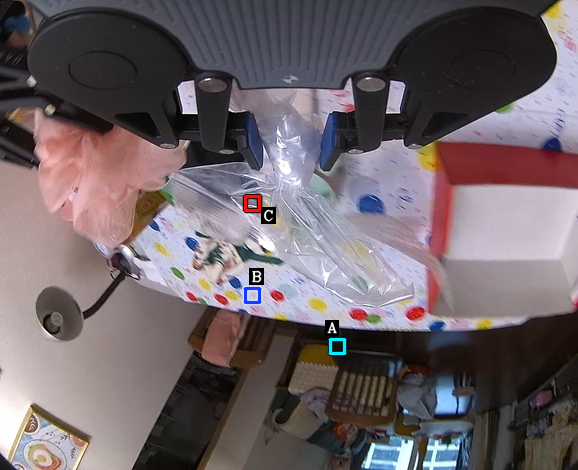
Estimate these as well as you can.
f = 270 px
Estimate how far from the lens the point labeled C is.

6.3 inches

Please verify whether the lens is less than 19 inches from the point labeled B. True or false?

false

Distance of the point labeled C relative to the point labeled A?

56.4 inches

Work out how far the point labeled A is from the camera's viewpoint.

54.8 inches

